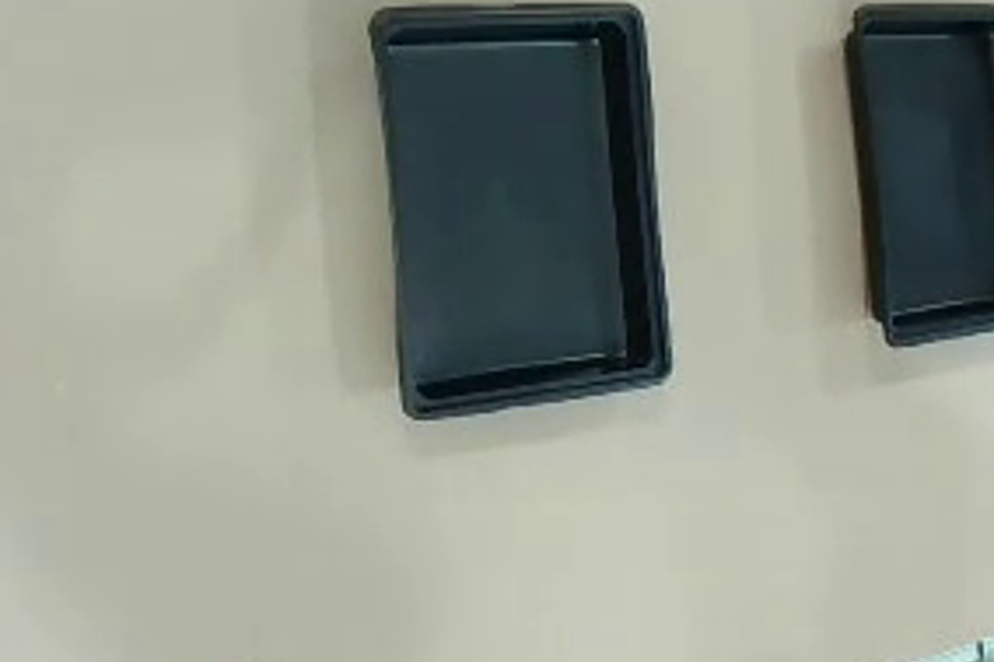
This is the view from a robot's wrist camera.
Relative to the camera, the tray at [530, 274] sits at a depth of 25 in.
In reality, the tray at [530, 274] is 5 in wide.
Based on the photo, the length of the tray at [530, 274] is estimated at 7 in.
